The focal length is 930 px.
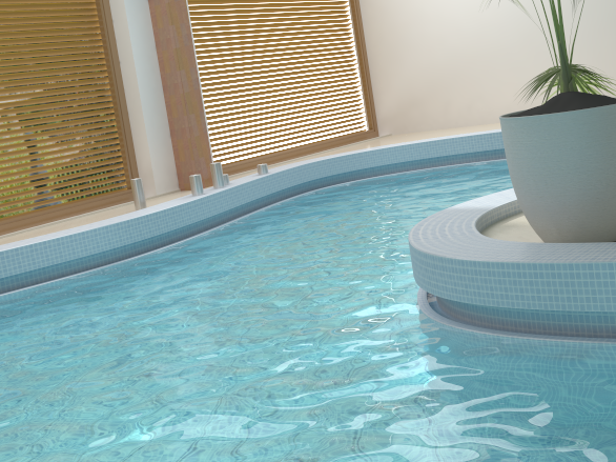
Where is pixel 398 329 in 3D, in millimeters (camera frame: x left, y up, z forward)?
(-426, -463, 4460)

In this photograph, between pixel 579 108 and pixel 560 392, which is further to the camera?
pixel 579 108

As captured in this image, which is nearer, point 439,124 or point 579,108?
point 579,108

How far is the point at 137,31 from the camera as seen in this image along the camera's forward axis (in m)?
10.0

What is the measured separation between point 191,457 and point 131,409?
2.24 ft

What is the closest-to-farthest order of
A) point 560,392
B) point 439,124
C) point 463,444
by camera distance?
point 463,444, point 560,392, point 439,124

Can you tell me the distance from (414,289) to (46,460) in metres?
2.43

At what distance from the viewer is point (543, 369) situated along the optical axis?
11.9 ft

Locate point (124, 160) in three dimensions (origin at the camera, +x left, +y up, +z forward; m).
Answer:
(2.03, 0.78, 10.21)

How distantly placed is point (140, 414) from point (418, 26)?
36.2 ft

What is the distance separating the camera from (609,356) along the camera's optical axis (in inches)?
145

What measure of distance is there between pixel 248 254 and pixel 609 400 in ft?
13.9

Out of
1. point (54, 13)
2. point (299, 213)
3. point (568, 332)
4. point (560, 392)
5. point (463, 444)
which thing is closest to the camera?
point (463, 444)

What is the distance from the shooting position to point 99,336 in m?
5.22

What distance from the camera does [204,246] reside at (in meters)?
7.88

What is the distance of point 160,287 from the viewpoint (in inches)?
251

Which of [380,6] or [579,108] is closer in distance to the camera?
[579,108]

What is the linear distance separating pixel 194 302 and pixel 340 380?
2.07 m

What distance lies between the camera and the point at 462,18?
13.5 metres

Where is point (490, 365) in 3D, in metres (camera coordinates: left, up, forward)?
(-0.72, -0.53, 3.76)

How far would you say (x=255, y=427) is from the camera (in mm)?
3439

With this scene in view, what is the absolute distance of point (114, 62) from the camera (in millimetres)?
10051

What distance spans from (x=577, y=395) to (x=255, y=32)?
9.98m
